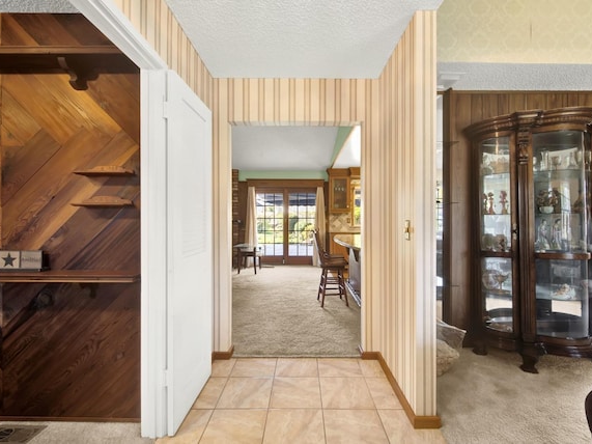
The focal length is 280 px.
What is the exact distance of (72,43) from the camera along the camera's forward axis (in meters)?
1.79

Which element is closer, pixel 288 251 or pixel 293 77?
pixel 293 77

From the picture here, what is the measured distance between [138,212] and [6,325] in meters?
1.07

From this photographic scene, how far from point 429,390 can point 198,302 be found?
1.61 m

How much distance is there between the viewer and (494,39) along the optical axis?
2410mm

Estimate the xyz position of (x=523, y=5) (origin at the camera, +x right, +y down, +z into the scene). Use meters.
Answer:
(1.92, -1.82, 2.37)

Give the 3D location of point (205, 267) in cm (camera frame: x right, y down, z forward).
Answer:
(-68, 34, 216)

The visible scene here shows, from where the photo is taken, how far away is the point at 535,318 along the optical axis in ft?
7.77

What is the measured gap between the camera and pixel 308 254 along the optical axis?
8.12 m

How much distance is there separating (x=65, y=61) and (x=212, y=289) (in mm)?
1794

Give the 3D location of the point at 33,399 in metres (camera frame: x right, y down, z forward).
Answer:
(-1.66, 1.13, 1.82)

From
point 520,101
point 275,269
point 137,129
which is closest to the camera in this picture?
point 137,129

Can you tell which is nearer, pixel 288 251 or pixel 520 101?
pixel 520 101

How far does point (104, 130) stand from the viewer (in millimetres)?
1843

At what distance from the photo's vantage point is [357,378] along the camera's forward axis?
2.27 metres

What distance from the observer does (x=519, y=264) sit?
2.44 metres

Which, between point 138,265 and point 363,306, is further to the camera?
point 363,306

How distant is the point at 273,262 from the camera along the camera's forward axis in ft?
26.5

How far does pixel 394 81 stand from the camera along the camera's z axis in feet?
6.92

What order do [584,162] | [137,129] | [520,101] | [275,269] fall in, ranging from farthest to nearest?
[275,269] > [520,101] > [584,162] > [137,129]

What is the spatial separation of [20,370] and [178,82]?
2061 millimetres

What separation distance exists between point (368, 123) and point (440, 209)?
1.33m

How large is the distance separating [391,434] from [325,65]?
8.72ft
